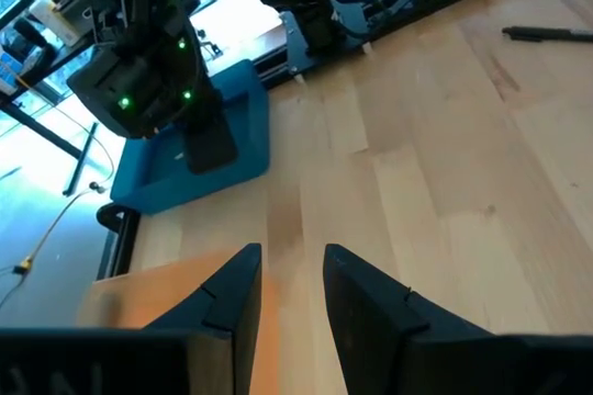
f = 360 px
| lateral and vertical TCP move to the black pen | Right: 27.7 cm, then up: 9.7 cm |
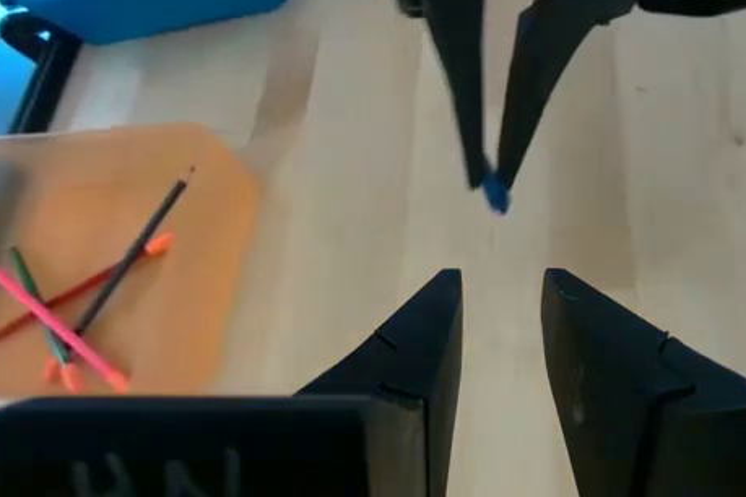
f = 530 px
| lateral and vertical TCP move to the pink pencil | Left: 24.5 cm, then down: 17.5 cm |
